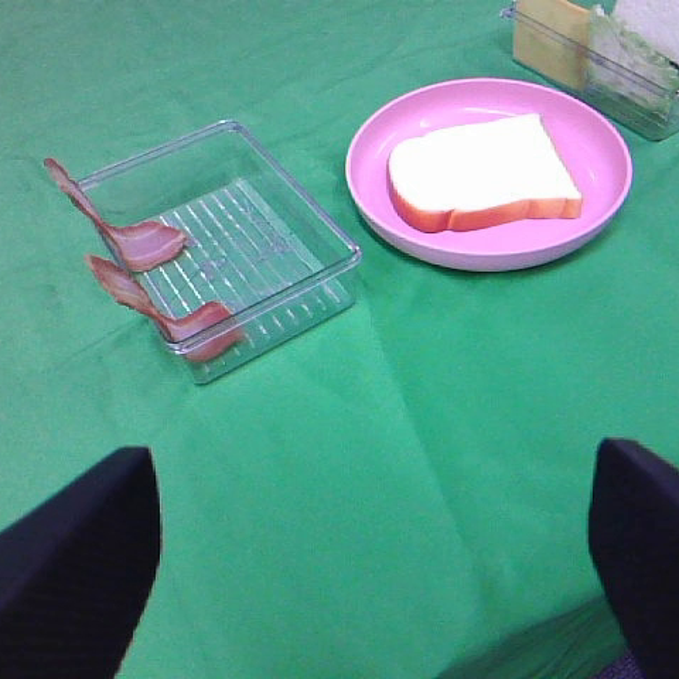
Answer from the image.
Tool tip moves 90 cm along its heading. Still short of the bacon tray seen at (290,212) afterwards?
Nope

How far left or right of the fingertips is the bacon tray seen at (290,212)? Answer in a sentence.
The lateral shift required before the jaws line up with the bacon tray seen at (290,212) is 5.5 cm to the left.

